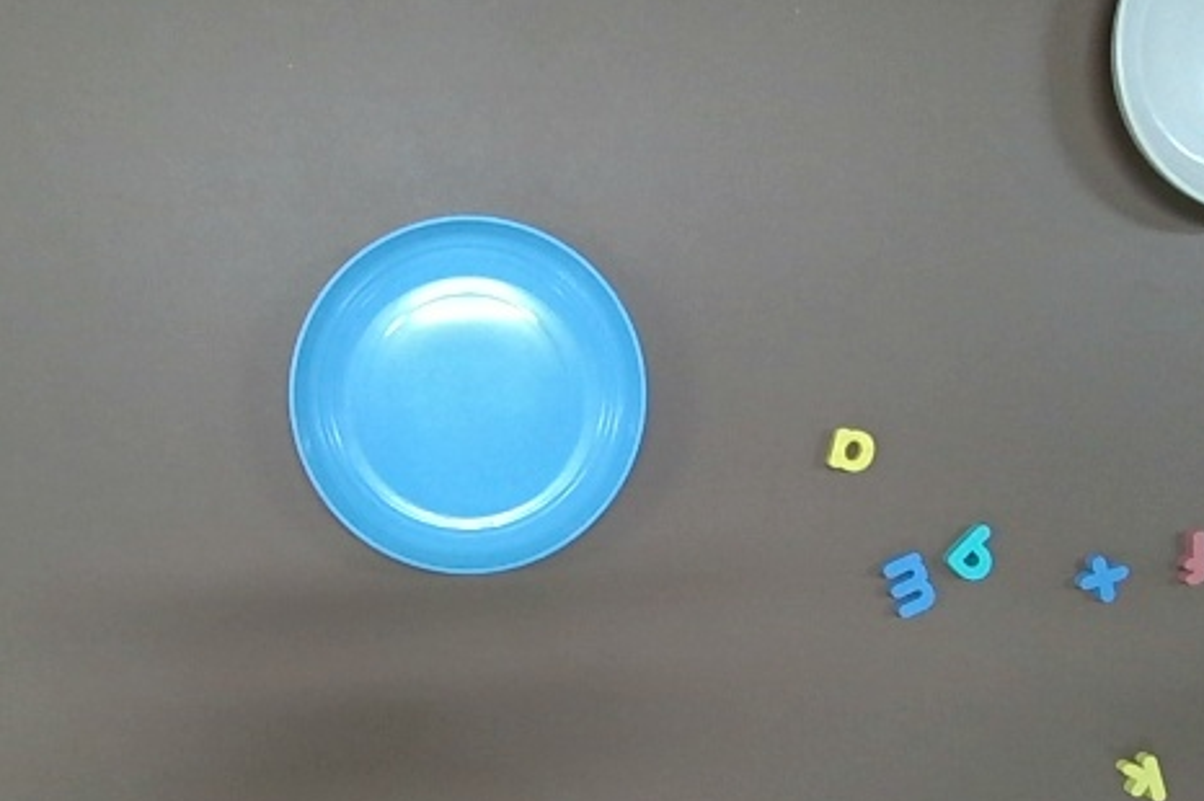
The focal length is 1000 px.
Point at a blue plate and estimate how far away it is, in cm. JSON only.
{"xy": [466, 363], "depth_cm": 56.8}
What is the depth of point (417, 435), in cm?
57.2
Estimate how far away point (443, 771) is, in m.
0.61
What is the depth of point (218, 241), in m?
0.56
